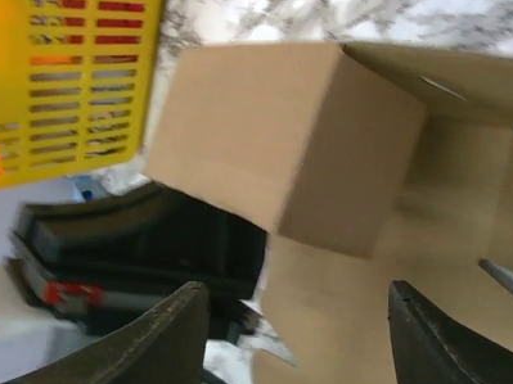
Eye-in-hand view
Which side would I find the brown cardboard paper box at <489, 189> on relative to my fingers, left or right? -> right
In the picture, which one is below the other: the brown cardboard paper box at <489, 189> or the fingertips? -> the fingertips
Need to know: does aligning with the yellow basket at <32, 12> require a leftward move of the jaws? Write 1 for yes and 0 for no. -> 1
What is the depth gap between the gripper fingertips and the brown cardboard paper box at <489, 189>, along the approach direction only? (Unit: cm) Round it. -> 7
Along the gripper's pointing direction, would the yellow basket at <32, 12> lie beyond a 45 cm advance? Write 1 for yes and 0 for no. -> 0
